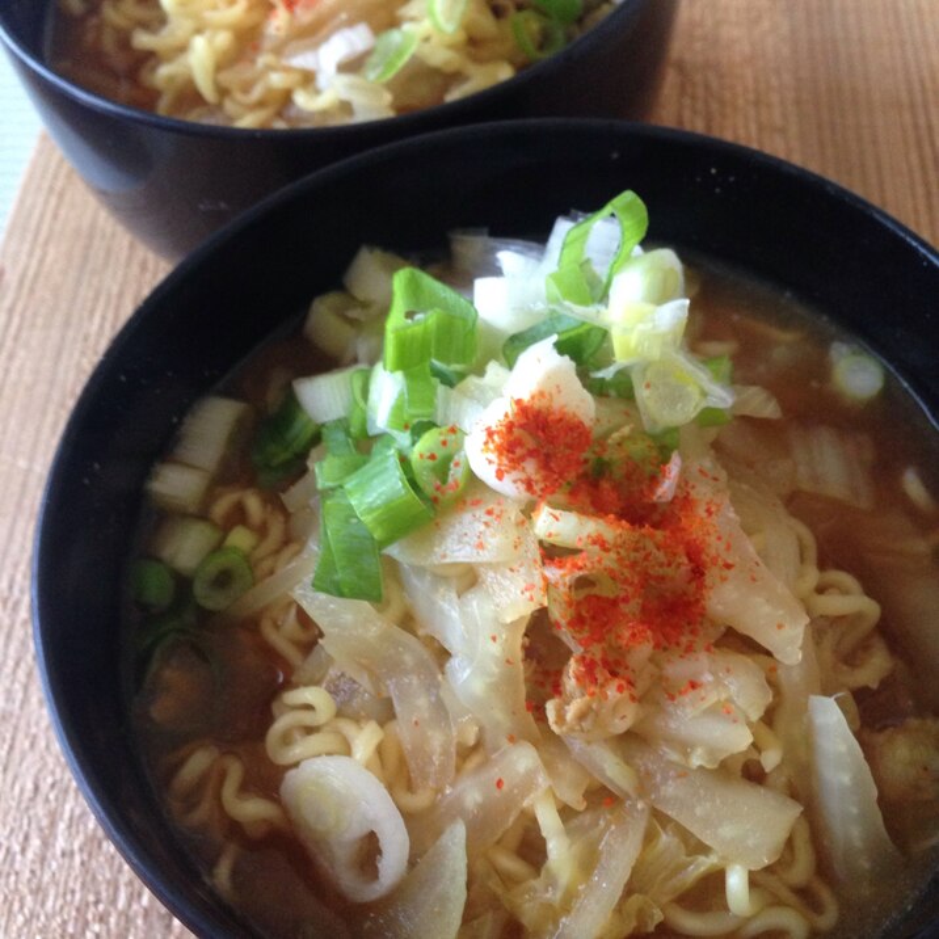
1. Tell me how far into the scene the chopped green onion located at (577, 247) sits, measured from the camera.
about 23.8cm
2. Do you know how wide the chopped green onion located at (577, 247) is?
about 0.9cm
